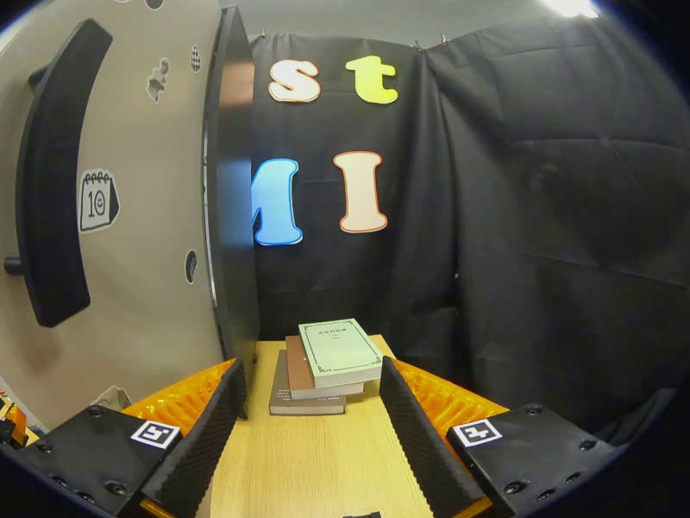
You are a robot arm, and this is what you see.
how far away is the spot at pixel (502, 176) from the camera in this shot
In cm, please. In this image, the depth of the spot at pixel (502, 176) is roughly 65.5 cm.
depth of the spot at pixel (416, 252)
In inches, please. Relative to the camera, the spot at pixel (416, 252) sits at a depth of 34.3 in.
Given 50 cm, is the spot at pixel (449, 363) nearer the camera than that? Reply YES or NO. NO.
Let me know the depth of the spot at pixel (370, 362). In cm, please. The distance between the lens and the spot at pixel (370, 362) is 51.6 cm.
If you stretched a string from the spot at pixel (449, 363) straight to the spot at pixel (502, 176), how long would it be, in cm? The spot at pixel (502, 176) lies at a distance from the spot at pixel (449, 363) of about 67.4 cm.
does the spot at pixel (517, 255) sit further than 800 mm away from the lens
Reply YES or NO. NO.
